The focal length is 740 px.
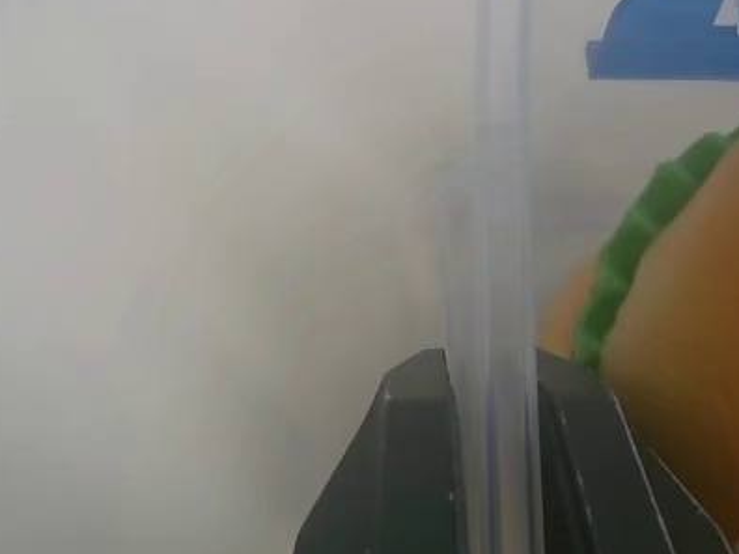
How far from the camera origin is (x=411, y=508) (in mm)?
63

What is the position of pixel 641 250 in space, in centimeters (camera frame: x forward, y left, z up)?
(8.7, -3.3, 0.3)

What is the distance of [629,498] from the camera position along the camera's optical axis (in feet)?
0.204

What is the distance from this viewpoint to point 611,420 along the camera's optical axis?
0.229 ft

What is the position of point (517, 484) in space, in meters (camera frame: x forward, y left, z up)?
(0.072, -0.015, -0.021)

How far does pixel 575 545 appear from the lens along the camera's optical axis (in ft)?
0.202

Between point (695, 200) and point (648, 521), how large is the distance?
0.130 feet

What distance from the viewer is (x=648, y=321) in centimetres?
7.8

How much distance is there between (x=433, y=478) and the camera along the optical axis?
65 mm

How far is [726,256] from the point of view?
0.071 metres

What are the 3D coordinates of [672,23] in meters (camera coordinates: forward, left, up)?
(0.100, -0.042, 0.035)

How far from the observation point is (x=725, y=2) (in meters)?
0.096

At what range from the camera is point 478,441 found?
7.5 centimetres

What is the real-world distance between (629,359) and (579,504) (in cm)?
2.2

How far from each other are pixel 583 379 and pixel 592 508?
0.017m

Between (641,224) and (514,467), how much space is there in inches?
1.44
